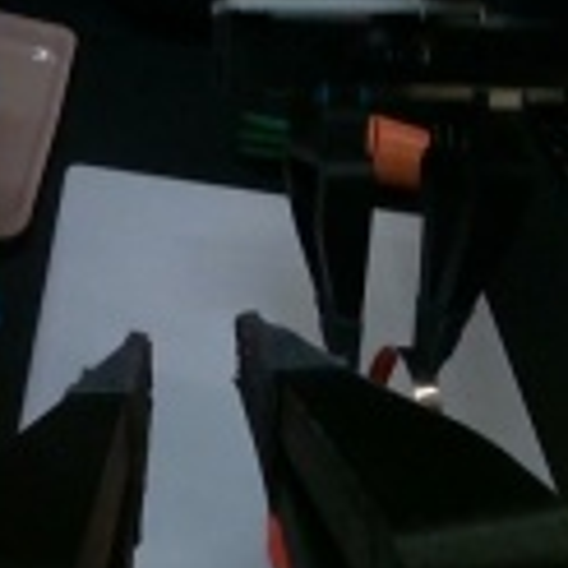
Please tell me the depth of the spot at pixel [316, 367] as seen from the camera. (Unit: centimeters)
around 12.0cm
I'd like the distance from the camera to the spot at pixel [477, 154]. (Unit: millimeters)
around 270mm
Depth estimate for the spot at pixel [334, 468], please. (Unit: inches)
around 3.7in
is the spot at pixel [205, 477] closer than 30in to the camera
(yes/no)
yes
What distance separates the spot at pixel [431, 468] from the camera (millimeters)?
around 89mm
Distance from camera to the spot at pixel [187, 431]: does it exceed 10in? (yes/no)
yes
